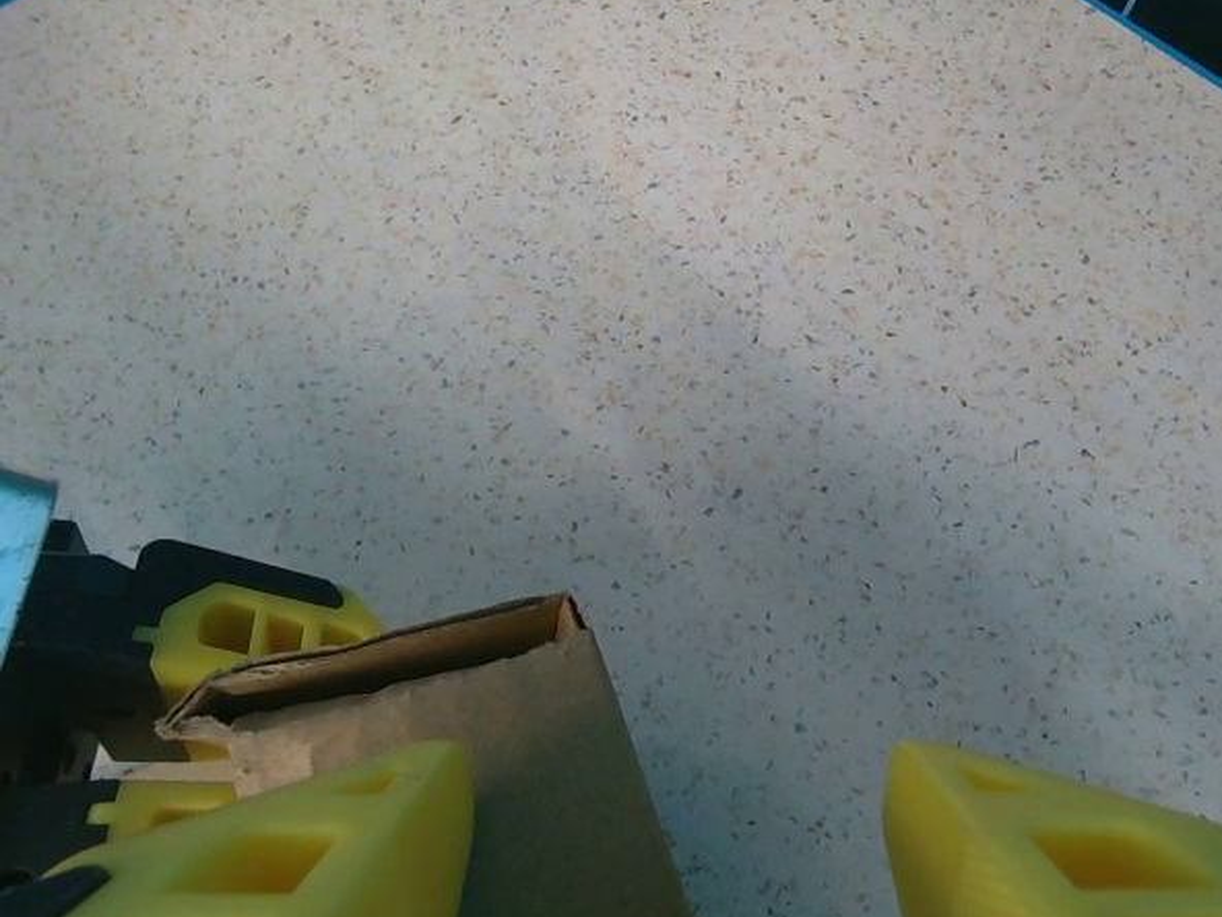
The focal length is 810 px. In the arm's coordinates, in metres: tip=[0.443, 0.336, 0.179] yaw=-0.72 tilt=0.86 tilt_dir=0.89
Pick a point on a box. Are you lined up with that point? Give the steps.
Box: pixel (515, 783)
Where the gripper would land if lowered straight down: (697, 805)
Gap right in the picture ≈ -0.020 m
Gap up in the picture ≈ 0.000 m
Picture right, in the arm's axes = (cos(yaw), sin(yaw)) = (cos(-0.72), sin(-0.72)) = (0.752, -0.659)
Picture up, in the arm's axes = (-sin(yaw), cos(yaw)) = (0.659, 0.752)
Move = gap right × picture right + gap up × picture up = -0.020 × (0.752, -0.659) + 0.000 × (0.659, 0.752) = (-0.015, 0.013) m
New position = tip + move = (0.443, 0.336) + (-0.015, 0.013) = (0.428, 0.349) m
Distance to move = √((-0.015)² + 0.013²) = 0.01985 m
Lined up (within 0.02 m)? 0.01985 < 0.02, so yes
